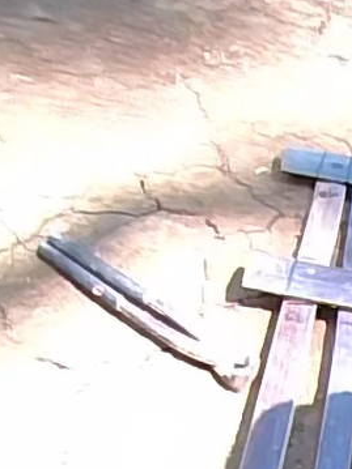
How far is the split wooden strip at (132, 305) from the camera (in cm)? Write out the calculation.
Edges: (40, 243), (250, 379)
Real size ~ 19.7 cm
Apparent size = sqrt((250 - 40)**2 + (379 - 243)**2) = 250 px
Focal length ~ 790 px
Depth = focal length * real size / apparent size = 790 * 19.7 / 250 = 62.3 cm
